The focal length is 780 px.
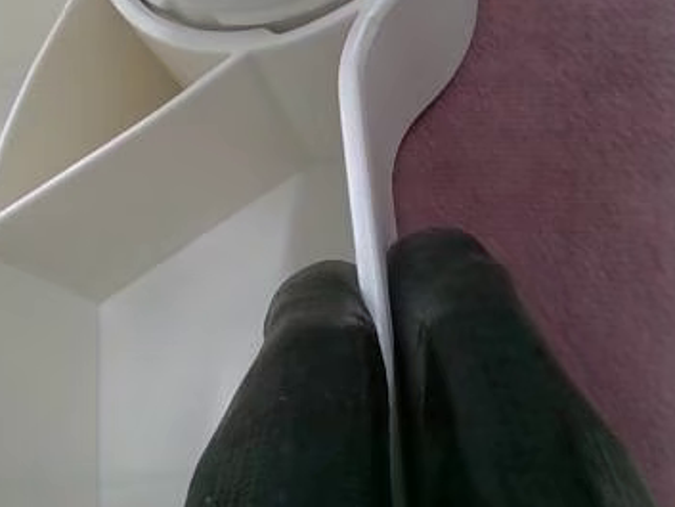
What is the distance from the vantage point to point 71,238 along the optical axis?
13.8 centimetres

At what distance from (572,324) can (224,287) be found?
63mm

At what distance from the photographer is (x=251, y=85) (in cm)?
12.3

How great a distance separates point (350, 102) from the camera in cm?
10.5

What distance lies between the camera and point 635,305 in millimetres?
121

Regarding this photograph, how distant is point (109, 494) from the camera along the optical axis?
0.467ft

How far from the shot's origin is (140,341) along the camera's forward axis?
0.150 m

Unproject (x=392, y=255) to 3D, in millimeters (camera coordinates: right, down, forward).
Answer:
(7, 0, 92)

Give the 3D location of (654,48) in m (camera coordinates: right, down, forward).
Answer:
(0.053, -0.034, 0.131)

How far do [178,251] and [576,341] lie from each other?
0.249ft

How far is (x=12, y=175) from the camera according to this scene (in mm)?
140

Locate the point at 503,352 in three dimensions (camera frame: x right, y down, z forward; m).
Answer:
(0.014, 0.009, 0.068)

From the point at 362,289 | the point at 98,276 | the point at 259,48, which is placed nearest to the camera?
the point at 362,289

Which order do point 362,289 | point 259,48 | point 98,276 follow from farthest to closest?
point 98,276 → point 259,48 → point 362,289

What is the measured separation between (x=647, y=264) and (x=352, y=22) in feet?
0.193

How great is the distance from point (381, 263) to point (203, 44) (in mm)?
49

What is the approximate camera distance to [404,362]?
0.252 feet

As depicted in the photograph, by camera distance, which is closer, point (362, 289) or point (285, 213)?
point (362, 289)

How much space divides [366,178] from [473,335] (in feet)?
0.125

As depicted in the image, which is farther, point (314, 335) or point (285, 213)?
point (285, 213)

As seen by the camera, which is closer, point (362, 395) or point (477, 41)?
point (362, 395)

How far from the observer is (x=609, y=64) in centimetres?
13.2

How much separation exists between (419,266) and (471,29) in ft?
0.220
